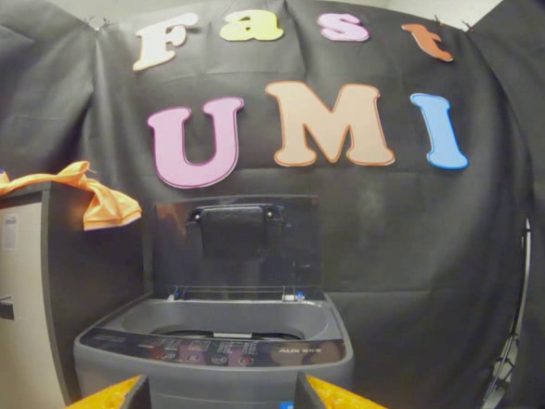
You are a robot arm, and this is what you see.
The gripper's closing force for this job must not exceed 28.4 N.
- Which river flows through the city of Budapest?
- The Danube.
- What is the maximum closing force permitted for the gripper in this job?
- The maximum permitted closing force is 28.4 N.
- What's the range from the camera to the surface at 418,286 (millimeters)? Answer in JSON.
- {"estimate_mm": 736}
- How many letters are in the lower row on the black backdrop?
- There are three letters in the lower row.
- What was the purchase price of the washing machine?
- The photo does not show the purchase price of the washing machine, so I cannot tell.
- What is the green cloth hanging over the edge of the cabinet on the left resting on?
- The cloth is orange rather than green, and it is resting on top of the cabinet.
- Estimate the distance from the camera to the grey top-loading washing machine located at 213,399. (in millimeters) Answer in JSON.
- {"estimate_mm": 248}
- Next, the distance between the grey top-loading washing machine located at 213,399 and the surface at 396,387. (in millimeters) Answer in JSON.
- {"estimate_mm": 733}
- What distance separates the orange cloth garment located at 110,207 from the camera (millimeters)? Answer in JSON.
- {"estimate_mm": 428}
